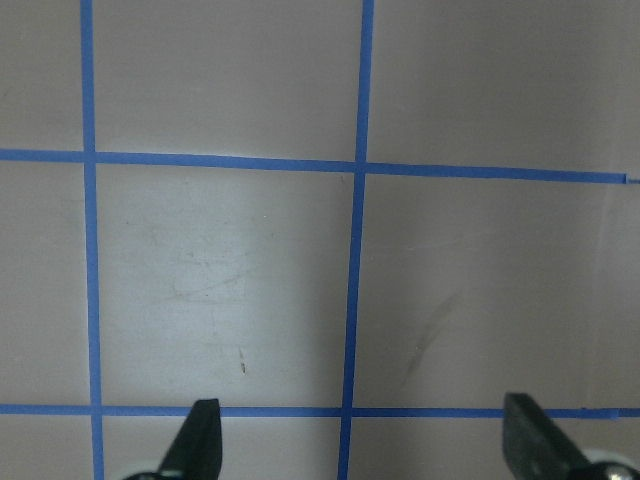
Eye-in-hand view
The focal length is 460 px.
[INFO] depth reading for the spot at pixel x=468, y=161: 432 mm
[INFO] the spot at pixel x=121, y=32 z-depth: 397 mm
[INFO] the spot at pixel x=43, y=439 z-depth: 447 mm
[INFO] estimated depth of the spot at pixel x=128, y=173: 415 mm
